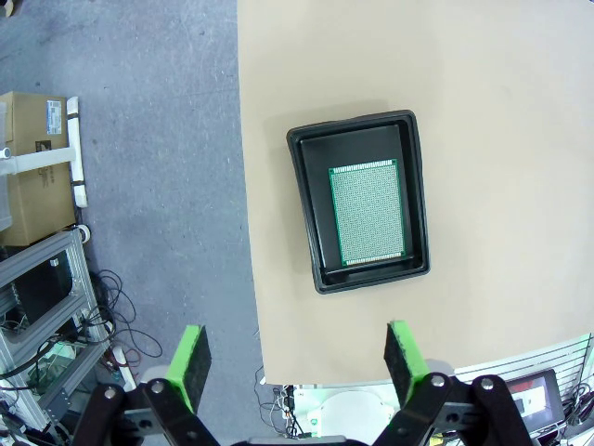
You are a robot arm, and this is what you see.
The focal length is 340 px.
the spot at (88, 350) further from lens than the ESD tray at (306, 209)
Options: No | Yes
Yes
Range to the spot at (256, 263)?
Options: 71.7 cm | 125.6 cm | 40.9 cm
40.9 cm
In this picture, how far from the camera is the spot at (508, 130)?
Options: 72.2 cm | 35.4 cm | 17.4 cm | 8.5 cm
35.4 cm
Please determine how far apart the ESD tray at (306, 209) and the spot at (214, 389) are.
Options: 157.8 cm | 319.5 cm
157.8 cm
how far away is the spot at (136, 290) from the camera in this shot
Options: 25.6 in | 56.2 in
56.2 in
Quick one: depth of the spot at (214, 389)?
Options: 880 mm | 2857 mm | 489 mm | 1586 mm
1586 mm
